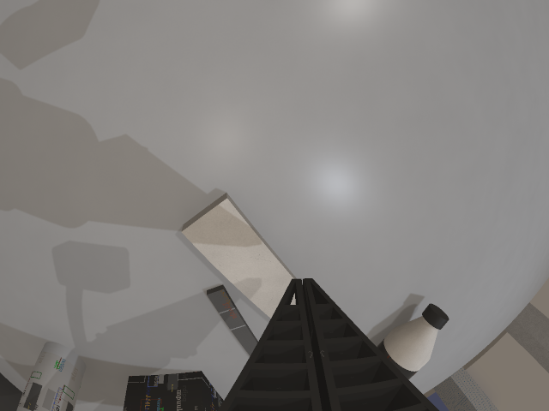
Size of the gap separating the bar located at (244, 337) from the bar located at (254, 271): 1.0 centimeters
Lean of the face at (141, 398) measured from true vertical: 0 degrees
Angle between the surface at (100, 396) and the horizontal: 0 degrees
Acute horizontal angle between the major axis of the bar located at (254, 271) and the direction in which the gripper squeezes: 57 degrees
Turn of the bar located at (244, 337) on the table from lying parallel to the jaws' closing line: 73 degrees
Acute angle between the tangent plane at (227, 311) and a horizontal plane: 0 degrees
